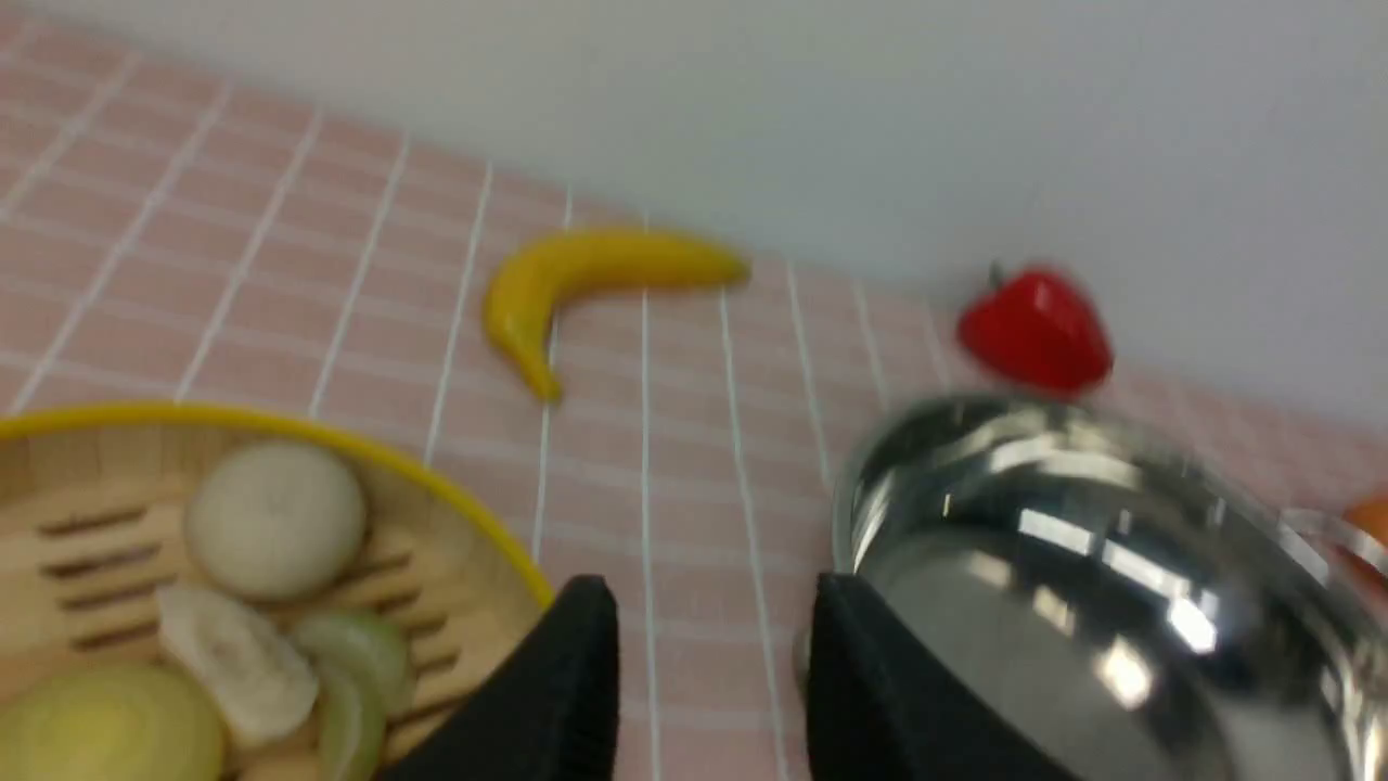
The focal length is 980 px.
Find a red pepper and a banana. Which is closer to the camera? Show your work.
Red pepper: at (1028, 327), depth ≈ 55.3 cm
Banana: at (576, 264), depth ≈ 46.7 cm
Compare the depths: 46.7 < 55.3
Closer: banana
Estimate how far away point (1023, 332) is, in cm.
55.5
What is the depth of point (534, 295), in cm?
44.2
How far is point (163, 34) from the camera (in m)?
0.504
